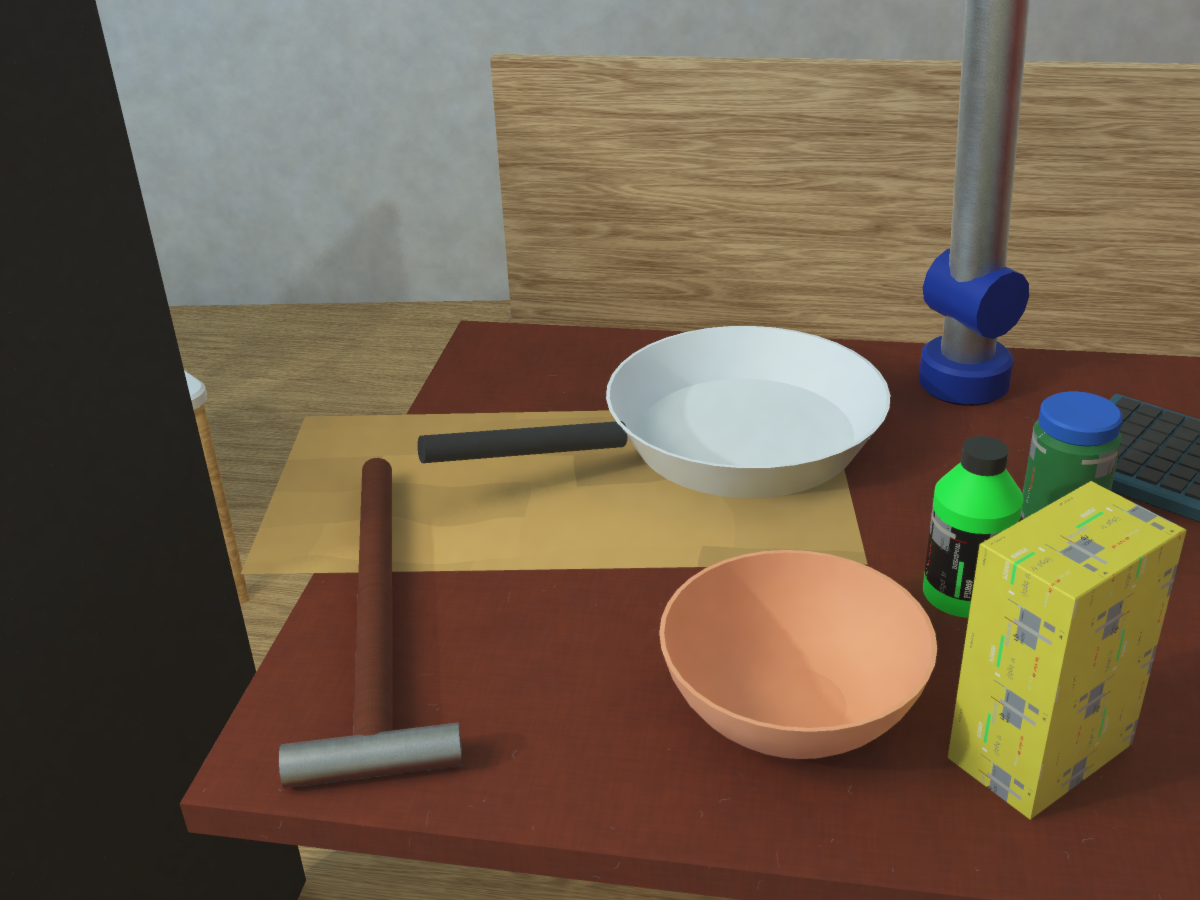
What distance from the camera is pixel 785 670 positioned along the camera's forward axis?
875 mm

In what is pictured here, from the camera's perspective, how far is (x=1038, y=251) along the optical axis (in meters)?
1.44

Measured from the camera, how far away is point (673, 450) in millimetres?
1109

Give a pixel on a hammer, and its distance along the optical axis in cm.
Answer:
(372, 673), 85.5 cm

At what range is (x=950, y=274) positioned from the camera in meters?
1.13

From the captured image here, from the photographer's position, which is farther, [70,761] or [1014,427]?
[70,761]

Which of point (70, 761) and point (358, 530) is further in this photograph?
point (70, 761)

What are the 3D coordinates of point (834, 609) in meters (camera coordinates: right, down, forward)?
(0.159, 0.108, 0.884)

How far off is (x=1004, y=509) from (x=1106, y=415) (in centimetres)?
13.9

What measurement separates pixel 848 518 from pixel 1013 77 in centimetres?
36.6

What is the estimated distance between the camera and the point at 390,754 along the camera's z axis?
2.618 feet

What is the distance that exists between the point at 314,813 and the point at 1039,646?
1.429ft

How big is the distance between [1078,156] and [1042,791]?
2.739 ft

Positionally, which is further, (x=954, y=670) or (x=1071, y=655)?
(x=954, y=670)

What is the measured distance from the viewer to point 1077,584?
68.5 cm

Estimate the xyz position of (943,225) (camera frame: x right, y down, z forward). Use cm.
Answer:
(38.0, -24.8, 143.8)

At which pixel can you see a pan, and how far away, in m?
(718, 413), 1.157 m

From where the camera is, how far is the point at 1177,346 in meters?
1.47

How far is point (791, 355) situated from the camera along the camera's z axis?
3.923 feet
